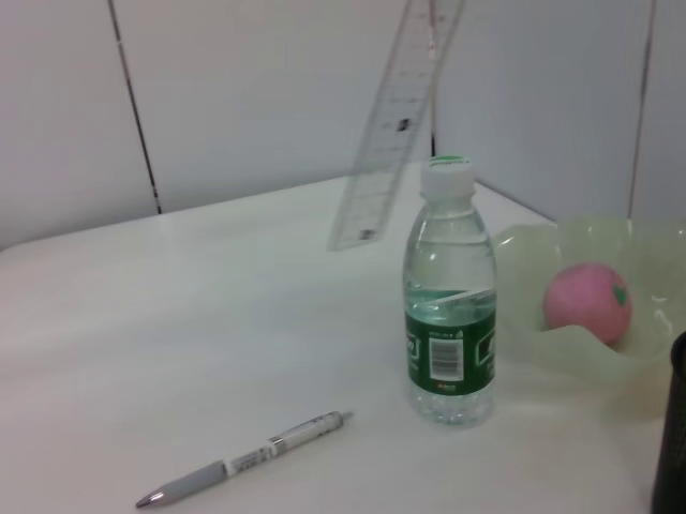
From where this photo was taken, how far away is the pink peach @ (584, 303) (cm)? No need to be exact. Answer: 48 centimetres
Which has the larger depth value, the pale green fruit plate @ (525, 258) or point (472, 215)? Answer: The pale green fruit plate @ (525, 258)
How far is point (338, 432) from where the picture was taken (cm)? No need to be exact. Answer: 44 centimetres
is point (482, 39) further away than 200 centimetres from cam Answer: Nope
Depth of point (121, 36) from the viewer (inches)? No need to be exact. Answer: 31 inches
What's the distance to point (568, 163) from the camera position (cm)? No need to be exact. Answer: 69 centimetres
